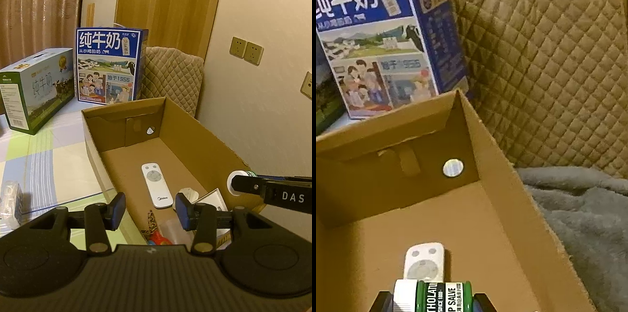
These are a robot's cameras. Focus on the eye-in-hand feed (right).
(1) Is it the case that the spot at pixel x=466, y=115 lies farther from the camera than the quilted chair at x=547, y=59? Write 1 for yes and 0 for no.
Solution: 0
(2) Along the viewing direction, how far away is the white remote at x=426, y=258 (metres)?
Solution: 0.382 metres
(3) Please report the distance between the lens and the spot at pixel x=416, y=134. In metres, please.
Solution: 0.430 metres
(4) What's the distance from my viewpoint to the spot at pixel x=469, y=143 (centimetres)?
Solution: 46.2 centimetres
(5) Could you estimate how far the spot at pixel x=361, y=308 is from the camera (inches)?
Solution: 14.1 inches
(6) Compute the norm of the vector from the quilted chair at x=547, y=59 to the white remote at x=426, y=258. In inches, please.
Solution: 19.5 inches
